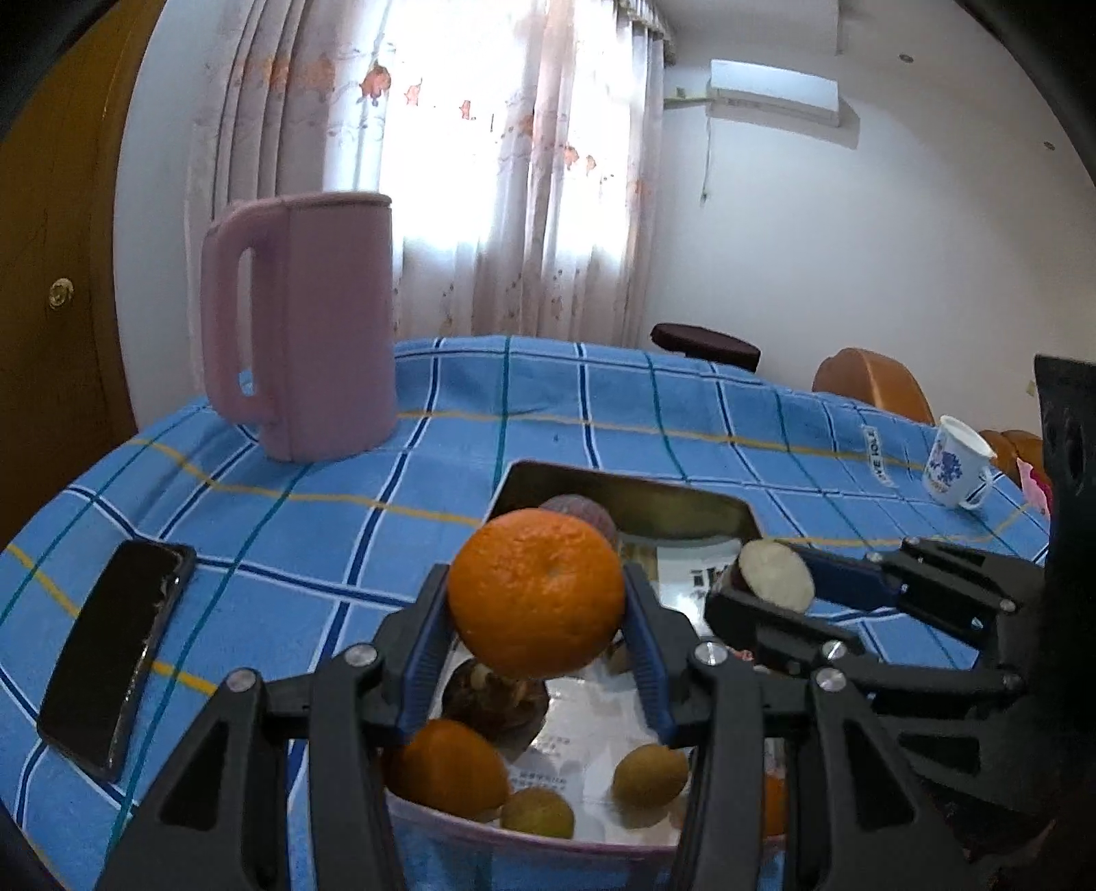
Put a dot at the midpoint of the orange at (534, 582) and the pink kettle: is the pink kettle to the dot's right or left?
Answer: Left
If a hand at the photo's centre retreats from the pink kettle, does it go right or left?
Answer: Right
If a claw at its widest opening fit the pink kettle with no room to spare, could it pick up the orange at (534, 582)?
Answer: Yes
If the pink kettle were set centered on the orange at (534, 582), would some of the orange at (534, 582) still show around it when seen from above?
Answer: No
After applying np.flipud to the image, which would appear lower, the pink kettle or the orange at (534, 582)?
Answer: The pink kettle
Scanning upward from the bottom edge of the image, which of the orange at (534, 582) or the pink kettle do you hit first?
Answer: The orange
